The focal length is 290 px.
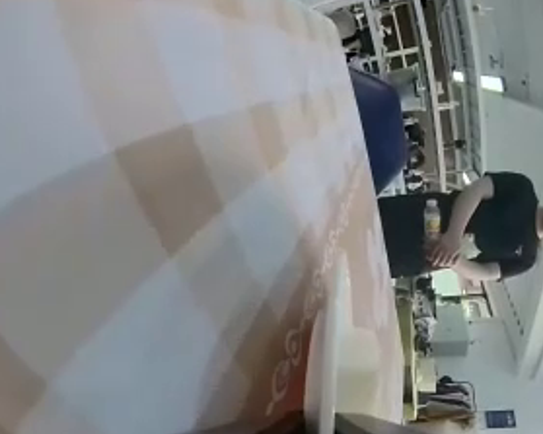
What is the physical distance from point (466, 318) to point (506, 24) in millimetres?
4389

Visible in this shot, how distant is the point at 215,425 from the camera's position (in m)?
0.07

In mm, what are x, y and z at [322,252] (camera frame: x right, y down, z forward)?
(31, 22, 182)

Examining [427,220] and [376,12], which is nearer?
[427,220]

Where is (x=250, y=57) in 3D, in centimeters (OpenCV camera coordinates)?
(-1.1, -7.4, 13.3)

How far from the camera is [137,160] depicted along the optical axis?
72 millimetres

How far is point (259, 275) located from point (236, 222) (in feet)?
0.07

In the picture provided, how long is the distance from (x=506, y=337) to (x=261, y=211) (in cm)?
545.5

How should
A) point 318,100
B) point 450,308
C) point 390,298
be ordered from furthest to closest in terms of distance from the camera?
1. point 450,308
2. point 390,298
3. point 318,100

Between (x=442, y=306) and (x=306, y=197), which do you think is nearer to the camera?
(x=306, y=197)

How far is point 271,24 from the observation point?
0.534 feet

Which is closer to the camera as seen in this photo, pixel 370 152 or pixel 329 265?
pixel 329 265

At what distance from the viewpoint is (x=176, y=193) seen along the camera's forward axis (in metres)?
0.08

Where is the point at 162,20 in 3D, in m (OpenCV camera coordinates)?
(-0.034, -0.061, 0.085)

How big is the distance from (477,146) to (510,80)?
165.6 centimetres

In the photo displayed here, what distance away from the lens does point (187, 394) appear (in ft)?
0.23

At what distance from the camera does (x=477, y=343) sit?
146.94 inches

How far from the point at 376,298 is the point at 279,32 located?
0.30m

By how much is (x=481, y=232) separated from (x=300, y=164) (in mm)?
1147

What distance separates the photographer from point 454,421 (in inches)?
113.61

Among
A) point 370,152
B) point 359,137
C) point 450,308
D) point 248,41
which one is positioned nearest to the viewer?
point 248,41

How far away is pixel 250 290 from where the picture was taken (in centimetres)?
10.5

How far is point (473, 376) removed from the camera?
3.36 metres
